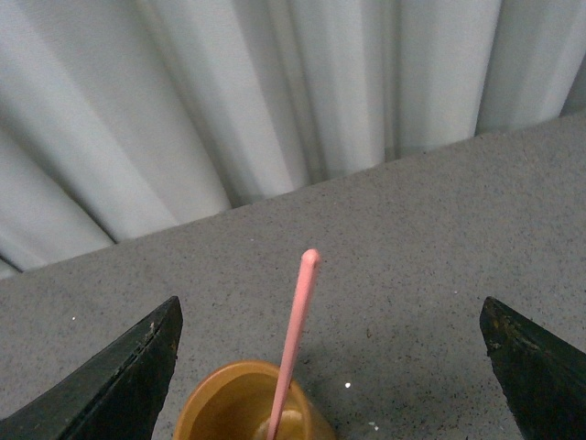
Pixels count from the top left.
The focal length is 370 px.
Q: Is the spot at pixel (97, 319) nearer than 90 cm to the camera or not? Return a boolean.
A: True
Q: Is the spot at pixel (361, 425) at a shallower depth than the spot at pixel (329, 250)? Return a boolean.
A: True
Q: I'd like the distance from the camera to the spot at pixel (307, 423).
A: 19.4 cm
Q: What's the depth of the spot at pixel (511, 72) in this frame?
A: 46.6 cm
